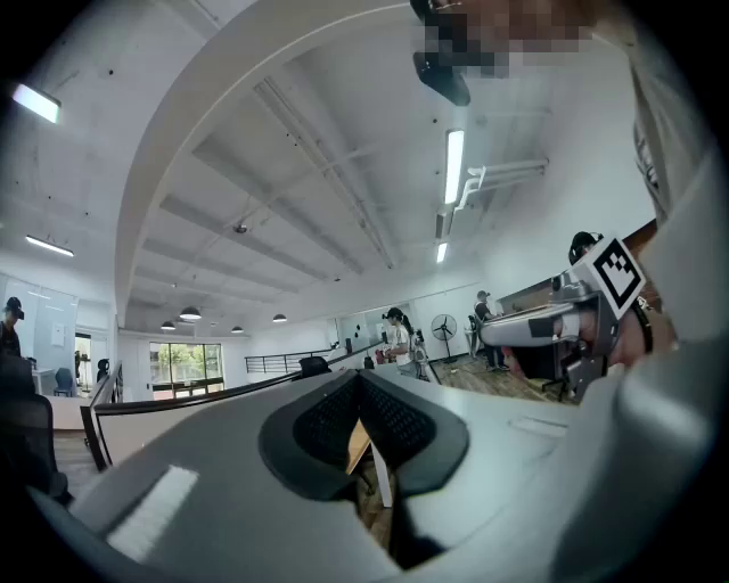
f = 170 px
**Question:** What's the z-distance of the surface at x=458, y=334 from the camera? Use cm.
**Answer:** Estimated at 483.6 cm.

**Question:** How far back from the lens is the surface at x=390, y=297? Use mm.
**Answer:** Somewhere near 5933 mm.

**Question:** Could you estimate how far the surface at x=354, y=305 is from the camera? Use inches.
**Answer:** The depth is 246.4 in.

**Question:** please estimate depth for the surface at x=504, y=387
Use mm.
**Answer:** Its depth is about 1988 mm.

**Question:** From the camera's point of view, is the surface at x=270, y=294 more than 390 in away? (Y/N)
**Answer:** N

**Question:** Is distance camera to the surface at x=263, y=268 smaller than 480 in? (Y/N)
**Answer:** Y

